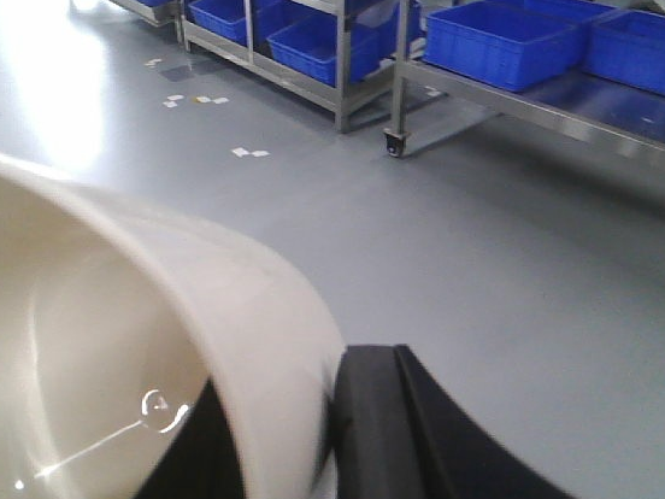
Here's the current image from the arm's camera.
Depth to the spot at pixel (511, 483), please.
Estimated at 7.6 cm.

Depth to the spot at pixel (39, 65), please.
Estimated at 300.3 cm.

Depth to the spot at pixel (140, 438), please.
Estimated at 17.9 cm.

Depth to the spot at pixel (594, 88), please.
Estimated at 187.2 cm.

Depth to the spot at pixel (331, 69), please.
Estimated at 234.7 cm.

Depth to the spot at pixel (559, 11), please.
Estimated at 211.5 cm.

